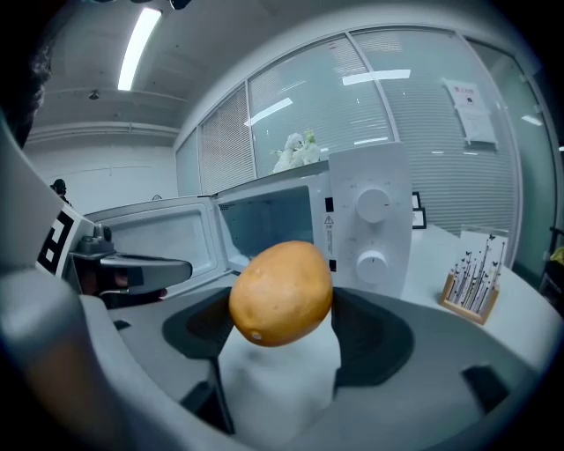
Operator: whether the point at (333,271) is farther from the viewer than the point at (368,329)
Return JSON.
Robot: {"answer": true}
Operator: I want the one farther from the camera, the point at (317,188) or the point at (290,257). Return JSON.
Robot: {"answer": "point at (317,188)"}
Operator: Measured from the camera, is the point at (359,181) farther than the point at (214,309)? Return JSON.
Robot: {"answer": true}
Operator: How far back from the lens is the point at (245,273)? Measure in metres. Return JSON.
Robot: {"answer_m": 0.079}
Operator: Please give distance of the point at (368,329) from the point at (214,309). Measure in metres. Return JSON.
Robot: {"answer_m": 0.078}
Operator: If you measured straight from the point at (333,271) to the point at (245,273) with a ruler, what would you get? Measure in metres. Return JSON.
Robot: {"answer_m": 0.182}
